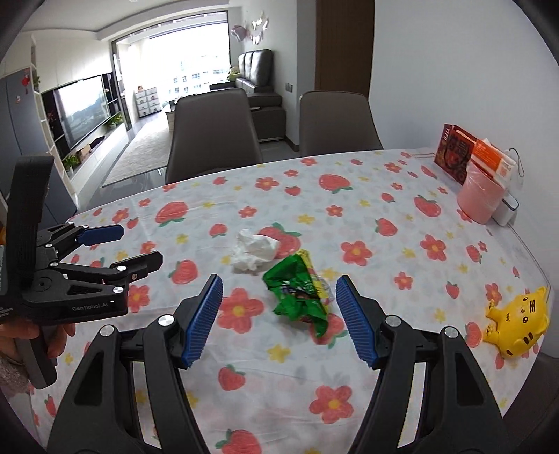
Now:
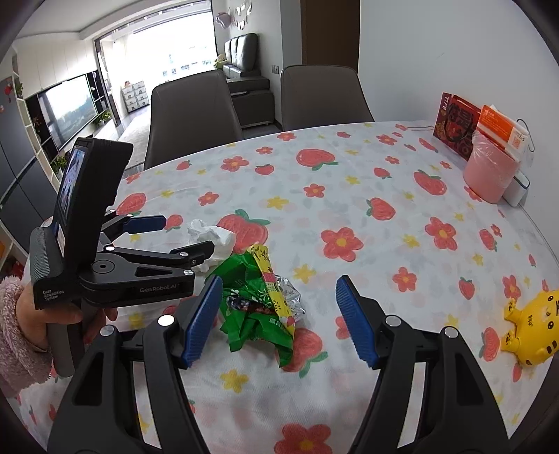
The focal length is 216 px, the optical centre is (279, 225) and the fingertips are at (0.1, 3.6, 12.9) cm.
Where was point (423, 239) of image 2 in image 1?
[418, 252]
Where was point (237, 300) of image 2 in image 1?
[287, 288]
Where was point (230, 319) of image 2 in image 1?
[285, 301]
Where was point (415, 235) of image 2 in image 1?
[412, 248]
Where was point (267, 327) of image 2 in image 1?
[311, 306]
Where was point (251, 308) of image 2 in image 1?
[297, 295]
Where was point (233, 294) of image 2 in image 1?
[284, 284]
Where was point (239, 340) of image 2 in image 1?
[295, 313]
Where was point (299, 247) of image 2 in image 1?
[325, 254]
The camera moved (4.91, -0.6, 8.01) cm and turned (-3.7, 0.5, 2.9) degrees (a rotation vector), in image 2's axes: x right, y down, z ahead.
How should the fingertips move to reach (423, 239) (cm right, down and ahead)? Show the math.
Match in image 1: (418, 252)
Lens distortion: too large to triangulate
Depth: about 26.4 cm
Right of the camera: about 21.1 cm
Down from the camera: about 2.2 cm
Offset = (right, down, depth) - fingertips = (21.1, 2.2, 26.4) - (0.1, 3.6, 12.9) = (21.0, -1.4, 13.5) cm
Is that point where the fingertips would close? no
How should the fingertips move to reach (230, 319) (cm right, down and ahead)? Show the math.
Match in image 1: (285, 301)
Lens distortion: too large to triangulate
Depth: about 16.3 cm
Right of the camera: about -4.1 cm
Down from the camera: about 7.9 cm
Offset = (right, down, depth) - fingertips = (-4.1, 7.9, 16.3) - (0.1, 3.6, 12.9) = (-4.2, 4.3, 3.4) cm
Is that point where the fingertips would close? no
